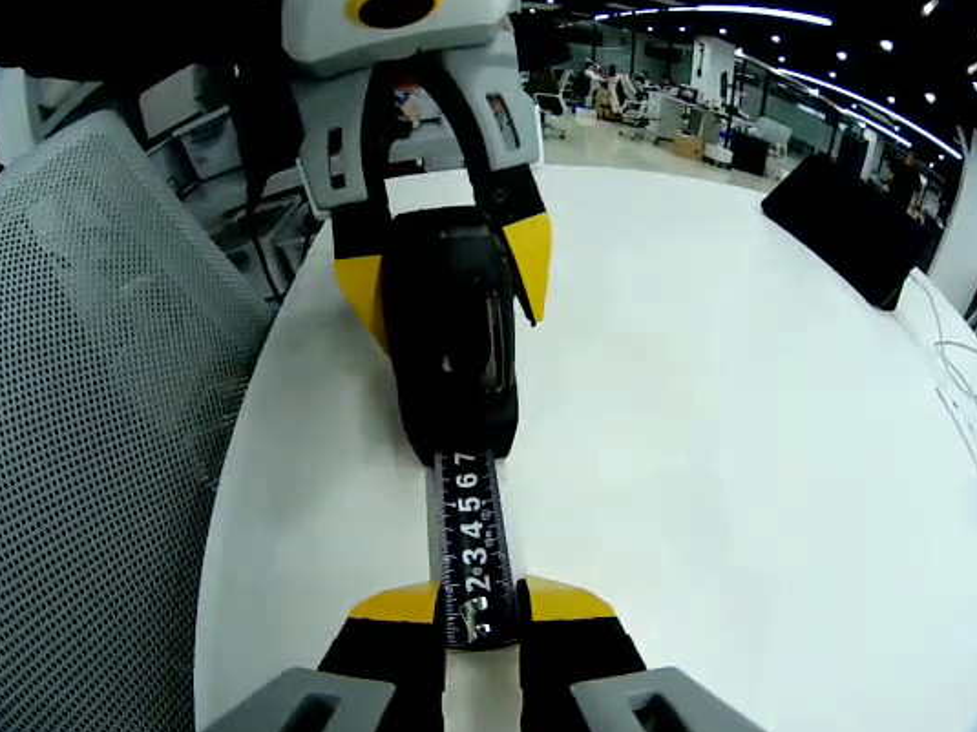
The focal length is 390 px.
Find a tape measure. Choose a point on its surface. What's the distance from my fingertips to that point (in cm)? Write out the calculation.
Where the fingertips would meet: at (482, 579), depth ~ 12.5 cm
Tape measure: at (475, 554), depth ~ 12.2 cm
Forward = object depth - fingertip depth = 12.2 - 12.5 = -0.3 cm
Right of the fingertips ~ -0.3 cm
Down from the fingertips ~ -1.1 cm
Straight-line distance = sqrt(forward**2 + right**2 + down**2) = sqrt((-0.3)**2 + (-0.3)**2 + (-1.1)**2) = 1.2 cm
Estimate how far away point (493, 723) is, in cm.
9.4
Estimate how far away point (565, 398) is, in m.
0.180
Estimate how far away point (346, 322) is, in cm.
22.8
